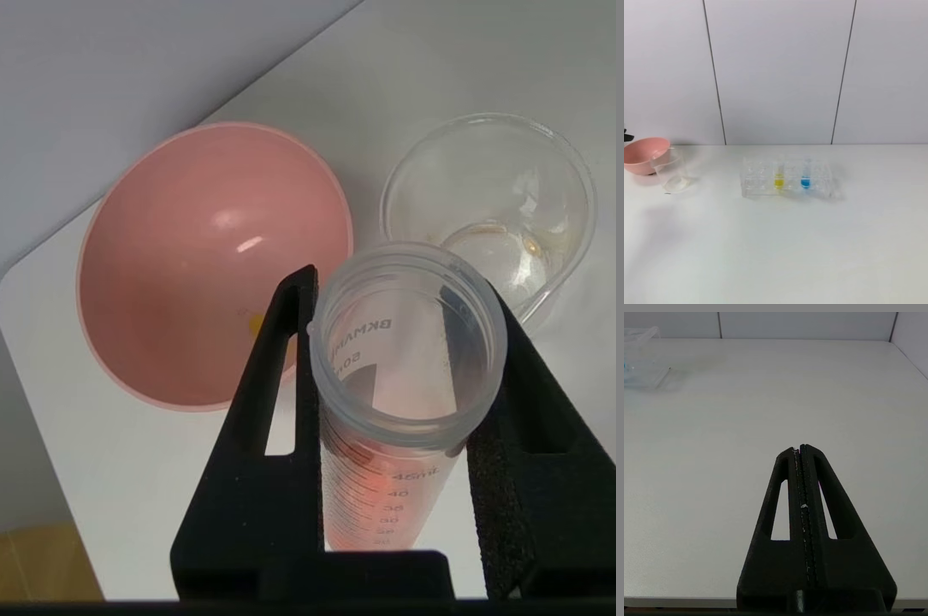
Tell me if the bowl at (198,258) is beyond 900 millimeters from the camera.

no

From the camera, how far is pixel (407,80)? A rough figure will do.

352 millimeters

Which one is closer to the lens, pixel (53,584) or pixel (174,339), in this image?

pixel (174,339)

Tell me the distance from the camera to pixel (4,76). A rough figure will do.

297 millimeters

ok so pixel (97,381) and pixel (75,533), which one is further away from the camera in this shot

pixel (75,533)

